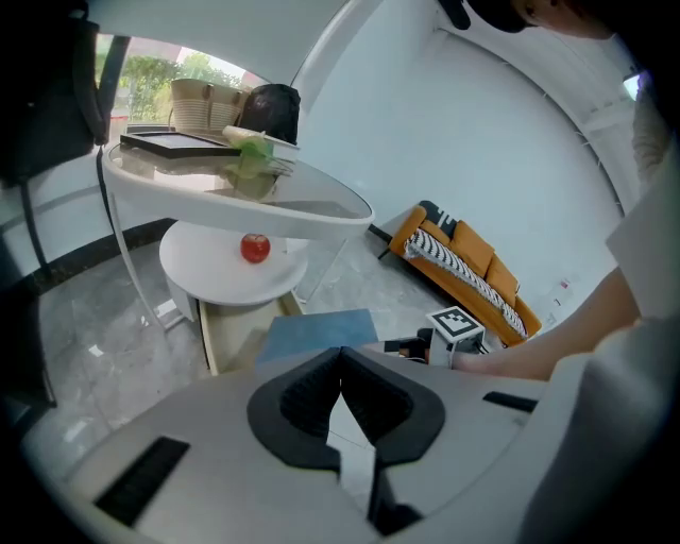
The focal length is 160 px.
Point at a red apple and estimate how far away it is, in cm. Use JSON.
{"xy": [255, 247], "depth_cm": 38.7}
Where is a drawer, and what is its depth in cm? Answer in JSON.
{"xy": [227, 332], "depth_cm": 34.9}
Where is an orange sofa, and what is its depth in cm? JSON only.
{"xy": [470, 259], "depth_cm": 133.8}
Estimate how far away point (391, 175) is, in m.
1.600
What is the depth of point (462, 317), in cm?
20.0
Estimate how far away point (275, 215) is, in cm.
13.7
